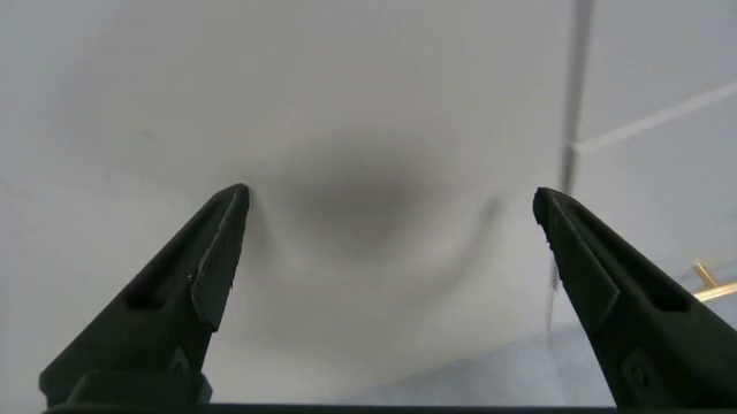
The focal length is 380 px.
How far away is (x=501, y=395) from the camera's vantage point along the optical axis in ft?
1.849

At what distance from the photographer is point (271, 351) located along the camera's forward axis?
0.902 feet

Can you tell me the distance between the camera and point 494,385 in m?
0.571

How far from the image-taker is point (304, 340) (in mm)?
273

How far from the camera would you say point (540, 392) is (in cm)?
54.7
